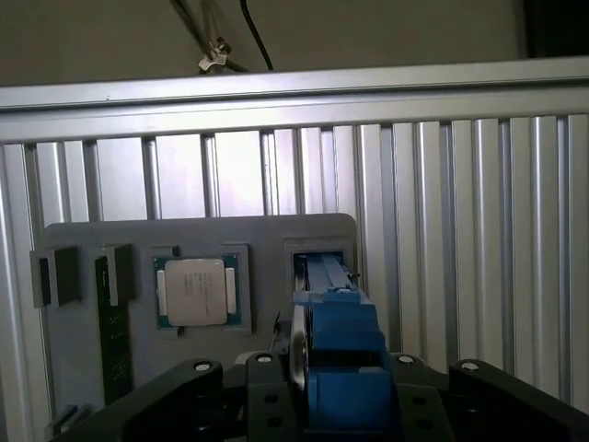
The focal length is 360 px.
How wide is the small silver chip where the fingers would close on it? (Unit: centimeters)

3.7 cm

